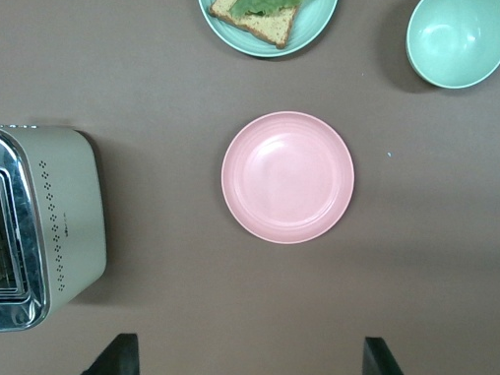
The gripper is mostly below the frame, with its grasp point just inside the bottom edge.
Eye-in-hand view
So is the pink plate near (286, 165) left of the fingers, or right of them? right
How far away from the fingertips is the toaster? 39.2 centimetres
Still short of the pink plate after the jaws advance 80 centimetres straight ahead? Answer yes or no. no
